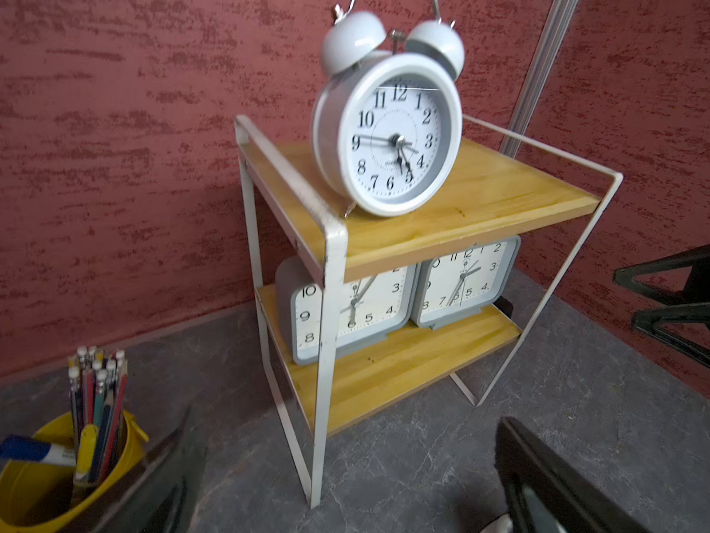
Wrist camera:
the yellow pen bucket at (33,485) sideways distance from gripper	29.1cm left.
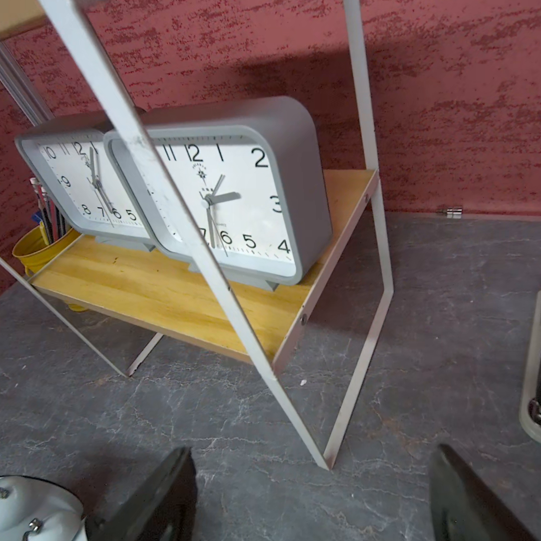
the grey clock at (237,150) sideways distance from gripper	4.1cm left.
